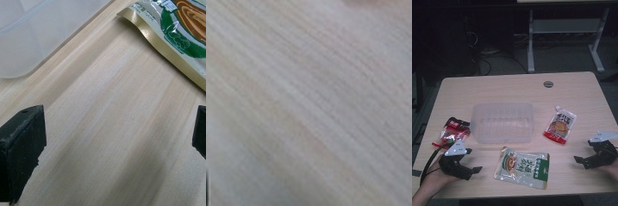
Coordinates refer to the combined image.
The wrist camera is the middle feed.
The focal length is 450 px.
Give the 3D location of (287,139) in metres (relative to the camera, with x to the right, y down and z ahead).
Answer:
(-0.005, 0.010, 0.124)

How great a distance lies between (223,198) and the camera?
120 mm

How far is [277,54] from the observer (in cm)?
13.7

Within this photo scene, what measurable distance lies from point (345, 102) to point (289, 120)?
0.054 ft

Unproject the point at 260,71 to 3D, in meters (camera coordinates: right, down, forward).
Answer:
(-0.014, -0.009, 0.135)

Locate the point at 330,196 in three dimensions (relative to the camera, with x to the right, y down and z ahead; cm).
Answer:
(0.6, 2.4, 11.6)

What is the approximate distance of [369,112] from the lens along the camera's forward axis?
12.4 cm

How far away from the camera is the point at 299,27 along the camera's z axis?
140mm

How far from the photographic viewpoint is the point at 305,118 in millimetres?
126

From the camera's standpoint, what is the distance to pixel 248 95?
0.132 meters

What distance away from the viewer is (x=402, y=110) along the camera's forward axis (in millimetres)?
123

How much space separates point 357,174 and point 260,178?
0.026 meters

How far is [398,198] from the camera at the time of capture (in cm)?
11.3

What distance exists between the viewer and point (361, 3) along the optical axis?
140 mm
